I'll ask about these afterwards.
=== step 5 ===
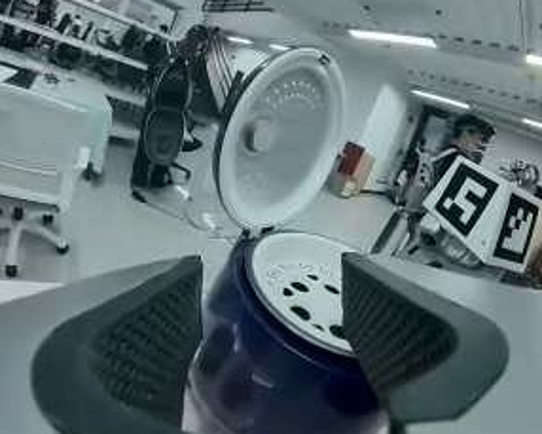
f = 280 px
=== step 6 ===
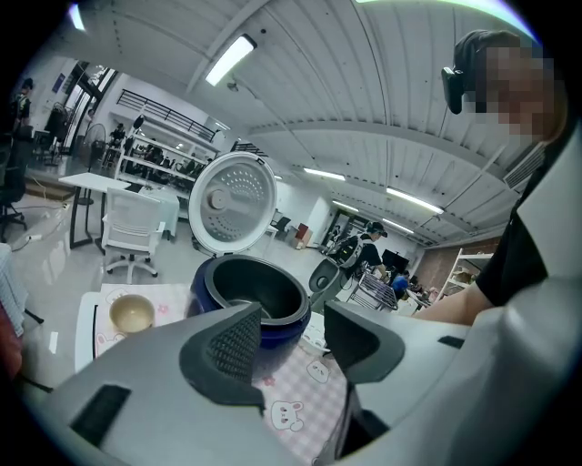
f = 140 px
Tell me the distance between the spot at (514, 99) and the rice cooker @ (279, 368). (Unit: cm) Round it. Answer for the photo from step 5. 543
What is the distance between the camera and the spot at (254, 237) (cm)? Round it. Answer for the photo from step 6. 43
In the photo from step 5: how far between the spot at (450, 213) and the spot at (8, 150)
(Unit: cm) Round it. 143
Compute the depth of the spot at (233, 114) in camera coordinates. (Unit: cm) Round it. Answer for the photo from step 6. 261
